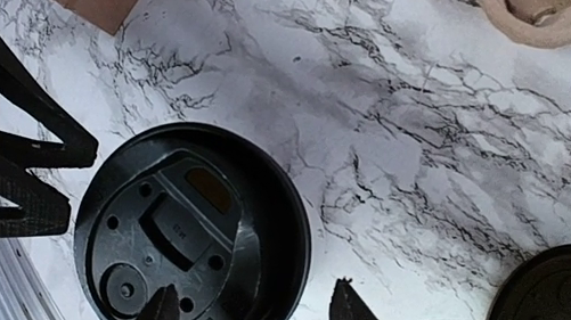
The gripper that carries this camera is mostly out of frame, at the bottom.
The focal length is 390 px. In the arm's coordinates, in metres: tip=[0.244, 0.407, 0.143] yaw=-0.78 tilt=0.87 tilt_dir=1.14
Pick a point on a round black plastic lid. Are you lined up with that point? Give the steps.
Round black plastic lid: pixel (188, 208)
Going straight down, the gripper lands at: (267, 299)
Gap right in the picture ≈ -0.024 m
Gap up in the picture ≈ 0.027 m
Picture right, in the arm's axes = (cos(yaw), sin(yaw)) = (cos(-0.78), sin(-0.78)) = (0.711, -0.703)
Picture up, in the arm's axes = (-sin(yaw), cos(yaw)) = (0.703, 0.711)
Move = gap right × picture right + gap up × picture up = -0.024 × (0.711, -0.703) + 0.027 × (0.703, 0.711) = (0.002, 0.036) m
Goal = tip + move = (0.244, 0.407) + (0.002, 0.036) = (0.246, 0.443) m
Length of the move = √(0.002² + 0.036²) = 0.036 m
Lined up (within 0.02 m)? 0.036 ≥ 0.02, so no
